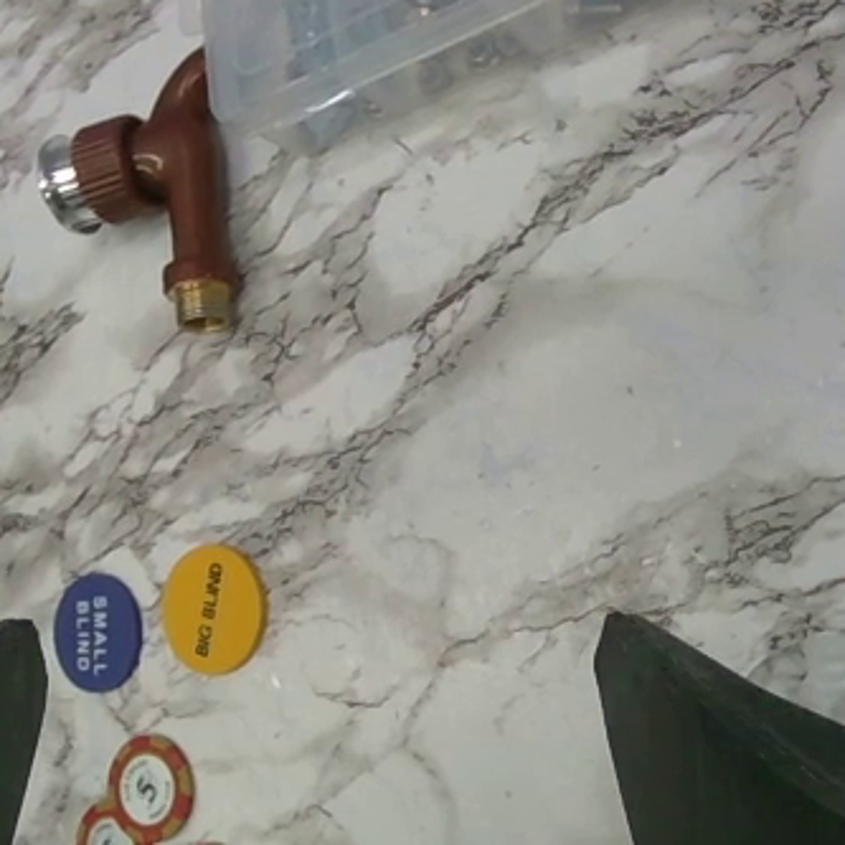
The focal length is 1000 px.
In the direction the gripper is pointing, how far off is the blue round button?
142 mm
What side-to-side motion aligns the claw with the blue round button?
98 mm left
